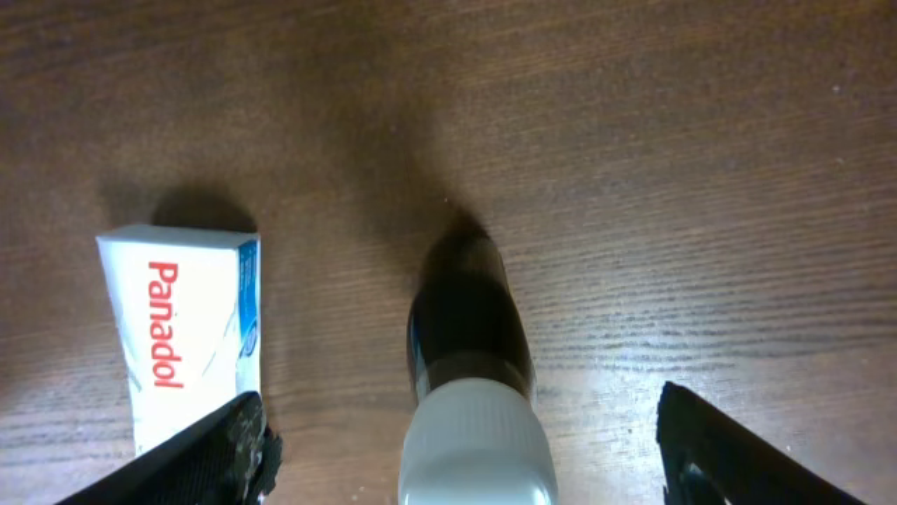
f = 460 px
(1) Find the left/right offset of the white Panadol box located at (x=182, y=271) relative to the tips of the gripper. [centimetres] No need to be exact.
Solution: Best guess: 9cm to the left.
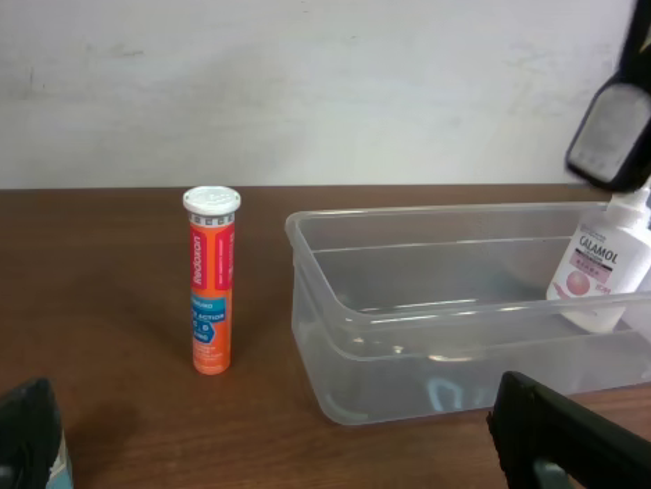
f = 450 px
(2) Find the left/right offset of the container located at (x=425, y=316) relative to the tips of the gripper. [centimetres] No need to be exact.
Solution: Best guess: 8cm to the right.
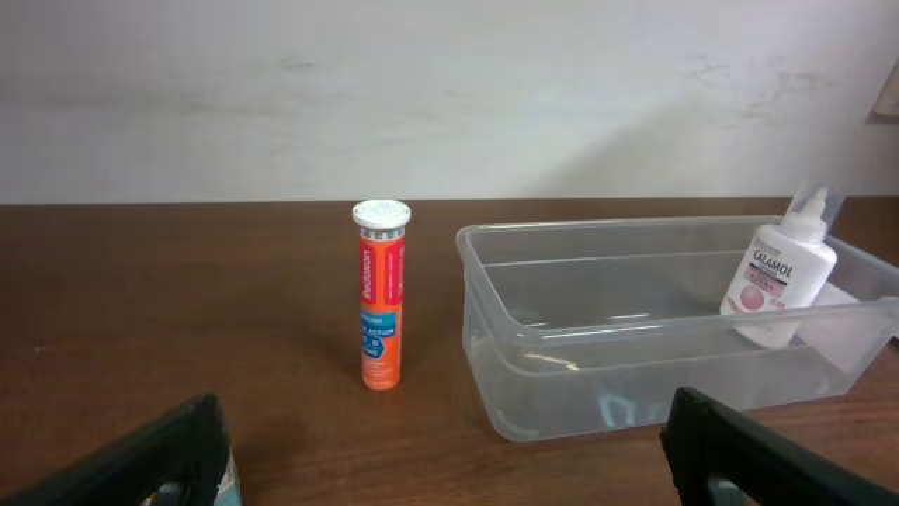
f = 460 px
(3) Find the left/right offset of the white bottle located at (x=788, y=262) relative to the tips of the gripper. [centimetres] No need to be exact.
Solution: Best guess: 27cm to the right.
